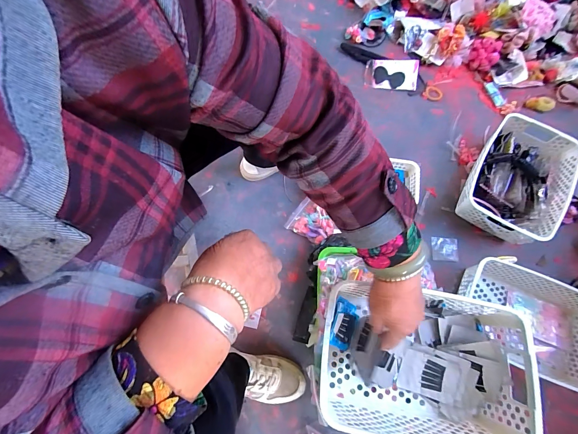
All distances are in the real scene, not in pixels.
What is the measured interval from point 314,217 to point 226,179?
10.32 inches

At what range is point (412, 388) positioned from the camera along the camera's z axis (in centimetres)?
46.8

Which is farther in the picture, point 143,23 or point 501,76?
point 501,76

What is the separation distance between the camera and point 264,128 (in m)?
0.246

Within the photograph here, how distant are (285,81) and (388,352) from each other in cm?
43.1

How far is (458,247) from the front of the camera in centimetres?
74.9

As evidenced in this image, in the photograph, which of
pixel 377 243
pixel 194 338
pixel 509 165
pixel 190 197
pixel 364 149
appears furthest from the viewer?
pixel 509 165

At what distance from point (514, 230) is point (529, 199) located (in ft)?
0.344

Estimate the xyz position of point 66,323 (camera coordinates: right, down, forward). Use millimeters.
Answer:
(-142, 68, 188)

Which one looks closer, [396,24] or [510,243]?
[510,243]

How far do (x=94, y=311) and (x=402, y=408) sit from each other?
473 mm

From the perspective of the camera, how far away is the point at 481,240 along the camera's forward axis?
0.746 m

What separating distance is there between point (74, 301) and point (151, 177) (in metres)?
0.097

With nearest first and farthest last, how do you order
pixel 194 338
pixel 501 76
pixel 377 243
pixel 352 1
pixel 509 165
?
pixel 194 338, pixel 377 243, pixel 509 165, pixel 501 76, pixel 352 1

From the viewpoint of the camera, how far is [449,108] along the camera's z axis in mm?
848

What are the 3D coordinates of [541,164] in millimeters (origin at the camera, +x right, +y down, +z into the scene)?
(632, -130, 736)

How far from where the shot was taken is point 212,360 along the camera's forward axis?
224 millimetres

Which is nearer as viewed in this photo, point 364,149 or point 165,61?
point 165,61

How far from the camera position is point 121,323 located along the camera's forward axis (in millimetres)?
235

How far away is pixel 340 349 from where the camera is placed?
0.479 meters

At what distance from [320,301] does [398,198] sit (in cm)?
35.2

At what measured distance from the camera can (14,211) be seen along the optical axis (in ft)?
0.346

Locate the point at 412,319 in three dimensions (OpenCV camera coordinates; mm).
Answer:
(148, 123, 354)
